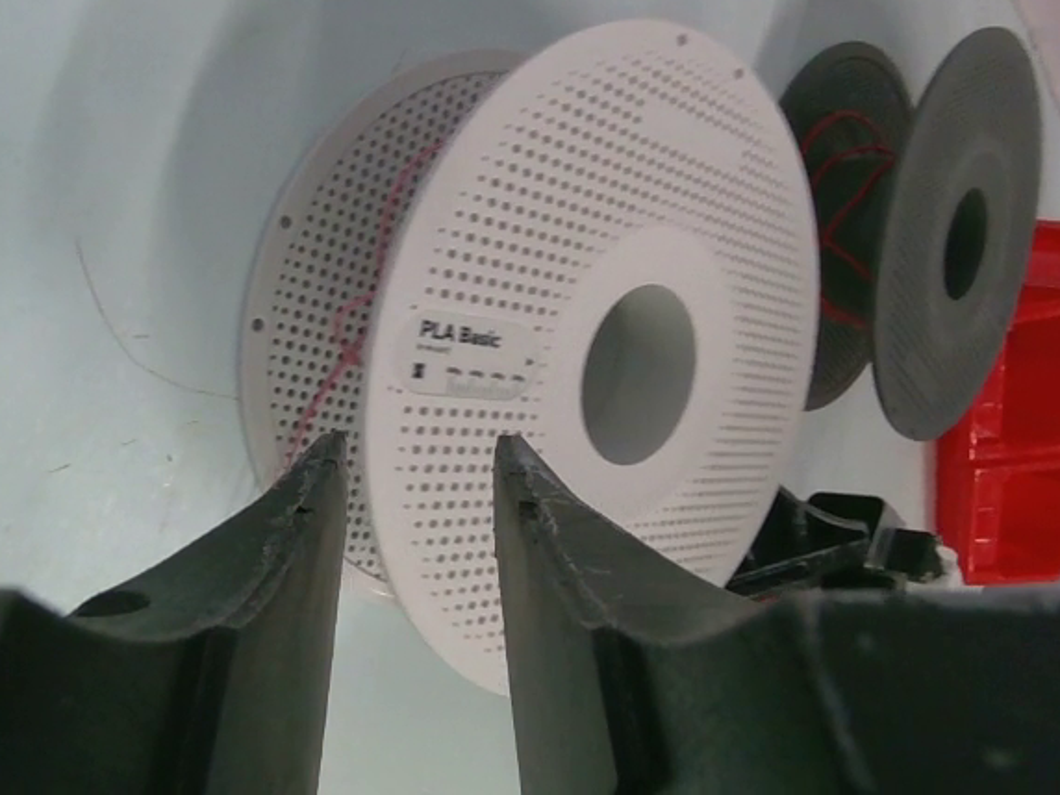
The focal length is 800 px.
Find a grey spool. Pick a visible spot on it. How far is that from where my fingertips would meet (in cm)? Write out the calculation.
Where the fingertips would meet: at (421, 453), depth ≈ 14.9 cm
Grey spool: at (966, 173), depth ≈ 36.7 cm
Ahead = object depth - fingertip depth = 36.7 - 14.9 = 21.8 cm
Right of the fingertips ≈ 25.1 cm
Down from the fingertips ≈ -10.2 cm
Total distance = √(ahead² + right² + down²) = √(21.8² + 25.1² + (-10.2)²) = 34.8 cm
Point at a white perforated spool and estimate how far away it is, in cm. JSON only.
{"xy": [618, 178], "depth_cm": 21.3}
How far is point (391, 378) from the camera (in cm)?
17.6
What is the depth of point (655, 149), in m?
0.22
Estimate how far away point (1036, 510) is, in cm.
63.4
